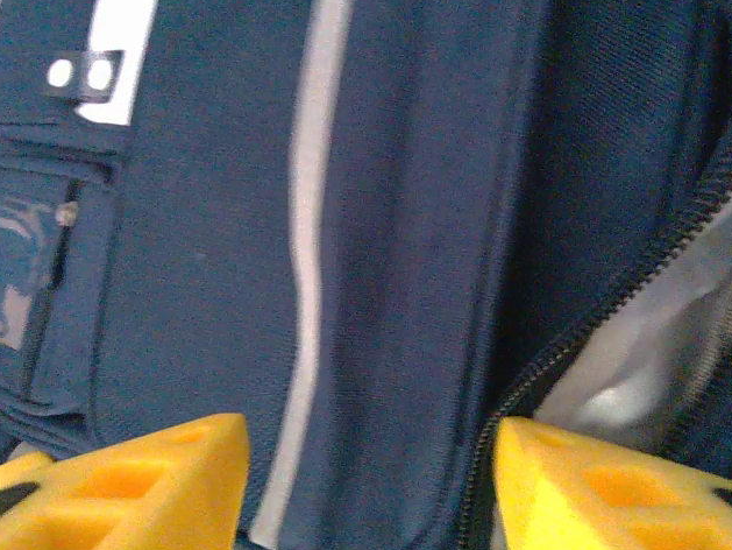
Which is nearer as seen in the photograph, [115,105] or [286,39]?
[286,39]

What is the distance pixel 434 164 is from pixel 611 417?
0.212ft

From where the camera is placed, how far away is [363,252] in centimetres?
11.7

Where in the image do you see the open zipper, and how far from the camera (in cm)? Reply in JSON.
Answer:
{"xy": [587, 325], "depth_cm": 8.2}

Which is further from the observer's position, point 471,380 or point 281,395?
point 281,395

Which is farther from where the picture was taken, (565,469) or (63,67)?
(63,67)

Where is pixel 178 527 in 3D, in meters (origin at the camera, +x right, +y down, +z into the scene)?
(-0.026, 0.035, 0.064)

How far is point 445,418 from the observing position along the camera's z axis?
10.6cm

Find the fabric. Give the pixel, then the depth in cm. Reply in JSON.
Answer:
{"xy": [400, 228], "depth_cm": 11.3}

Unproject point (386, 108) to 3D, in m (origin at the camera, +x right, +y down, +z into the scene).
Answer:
(0.005, -0.041, 0.114)

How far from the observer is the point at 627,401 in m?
0.08

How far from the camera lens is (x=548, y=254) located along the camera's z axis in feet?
0.33

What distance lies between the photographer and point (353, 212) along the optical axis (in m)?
0.12

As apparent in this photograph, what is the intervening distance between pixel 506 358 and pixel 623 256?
1.27 inches

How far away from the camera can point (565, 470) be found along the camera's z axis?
69 mm

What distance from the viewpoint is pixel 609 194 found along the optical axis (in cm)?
9.5

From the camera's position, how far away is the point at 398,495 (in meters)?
0.11

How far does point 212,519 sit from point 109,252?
166 millimetres

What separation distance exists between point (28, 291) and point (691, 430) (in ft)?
0.90
